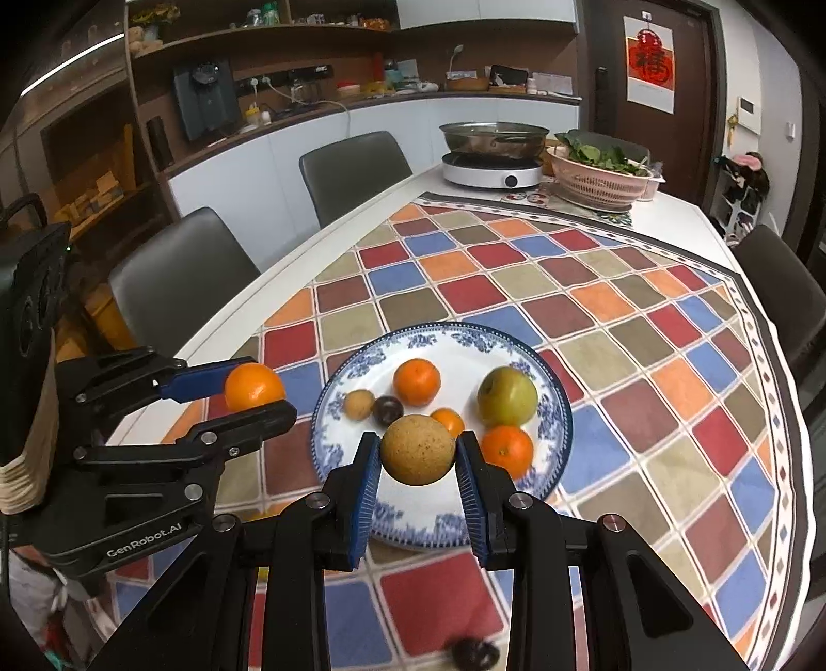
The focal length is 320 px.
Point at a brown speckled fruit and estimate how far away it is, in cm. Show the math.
Location: (417, 448)
Edge pixels: (380, 450), (454, 450)
Span in pixels = 454 - 380 = 74 px
Real span ~ 2.5 cm
Distance = focal length * real span / span in pixels = 320 * 2.5 / 74 = 10.8 cm
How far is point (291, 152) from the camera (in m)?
0.90
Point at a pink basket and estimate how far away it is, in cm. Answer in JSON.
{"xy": [594, 185], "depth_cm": 48.0}
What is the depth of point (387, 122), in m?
1.25
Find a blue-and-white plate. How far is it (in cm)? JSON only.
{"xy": [426, 515], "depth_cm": 20.2}
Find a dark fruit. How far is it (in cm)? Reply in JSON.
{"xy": [388, 409], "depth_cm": 24.9}
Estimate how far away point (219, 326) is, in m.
0.40
